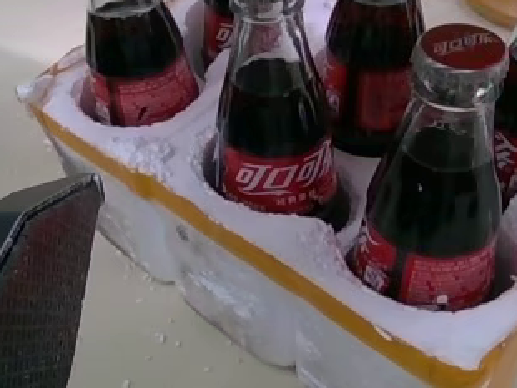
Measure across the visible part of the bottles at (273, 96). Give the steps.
Real size ≈ 4.5 cm
Opposite edges: (216, 109), (323, 86)
Size in pixels = √((323 - 216)² + (109 - 86)²) = 109 px
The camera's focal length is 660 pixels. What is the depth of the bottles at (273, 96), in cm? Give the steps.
Depth = focal length × real size / size in pixels = 660 × 4.5 / 109 = 27.2 cm
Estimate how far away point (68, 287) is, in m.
0.088
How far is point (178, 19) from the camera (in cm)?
36.6
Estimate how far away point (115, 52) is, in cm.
30.7
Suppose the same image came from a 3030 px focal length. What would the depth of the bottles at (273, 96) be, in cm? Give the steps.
Depth = focal length × real size / size in pixels = 3030 × 4.5 / 109 = 125.1 cm
